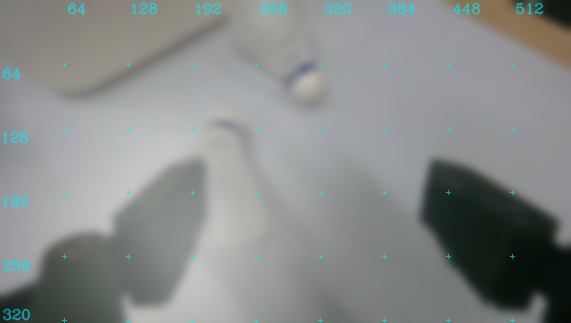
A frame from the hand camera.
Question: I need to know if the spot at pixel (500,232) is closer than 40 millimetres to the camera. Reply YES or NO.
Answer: NO

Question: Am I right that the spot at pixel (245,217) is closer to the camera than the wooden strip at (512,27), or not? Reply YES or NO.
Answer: YES

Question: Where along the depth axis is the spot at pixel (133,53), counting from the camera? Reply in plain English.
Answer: 207 millimetres or so.

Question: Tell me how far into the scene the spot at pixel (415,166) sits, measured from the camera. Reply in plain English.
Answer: 200 millimetres from the camera.

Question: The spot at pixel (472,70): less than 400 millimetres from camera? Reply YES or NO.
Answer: YES

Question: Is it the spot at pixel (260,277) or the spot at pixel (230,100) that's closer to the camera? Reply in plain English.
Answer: Looks like the spot at pixel (260,277).

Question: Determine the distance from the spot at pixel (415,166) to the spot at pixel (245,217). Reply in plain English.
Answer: About 120 millimetres apart.

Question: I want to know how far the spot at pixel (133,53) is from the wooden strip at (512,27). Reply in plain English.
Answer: Roughly 370 millimetres in a straight line.

